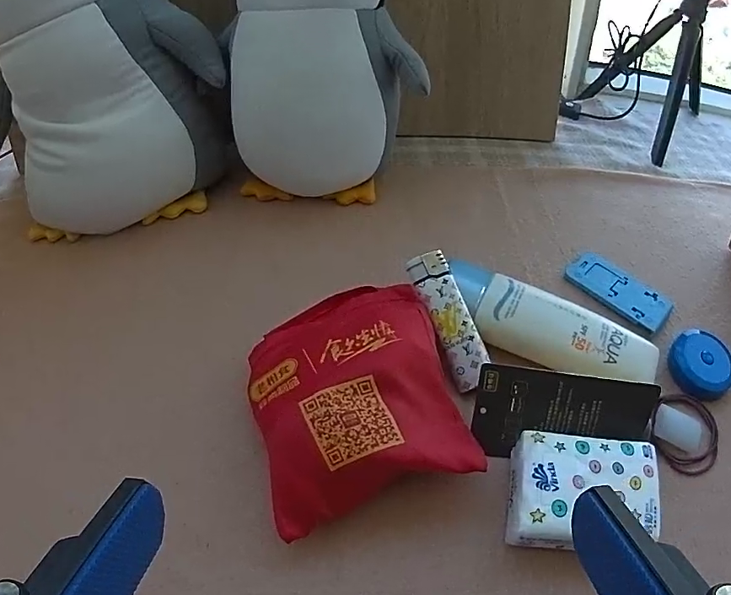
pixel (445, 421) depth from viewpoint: 9 inches
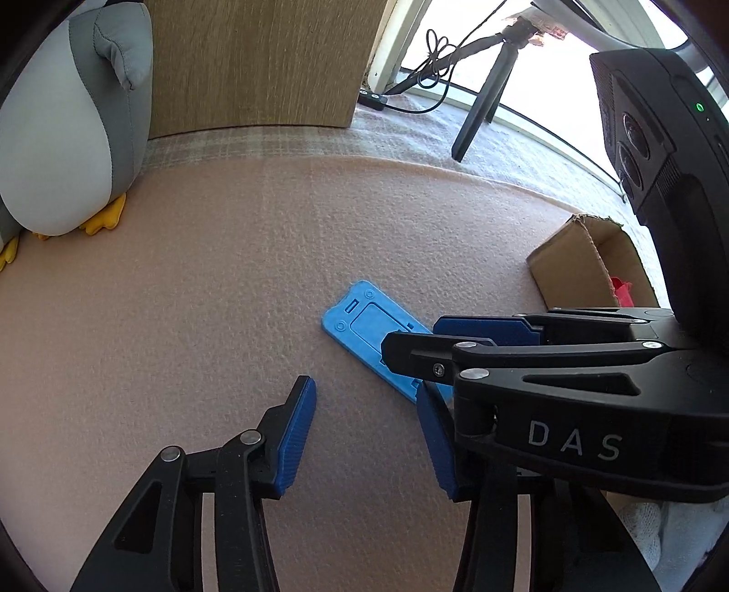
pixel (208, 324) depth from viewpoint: 5 inches
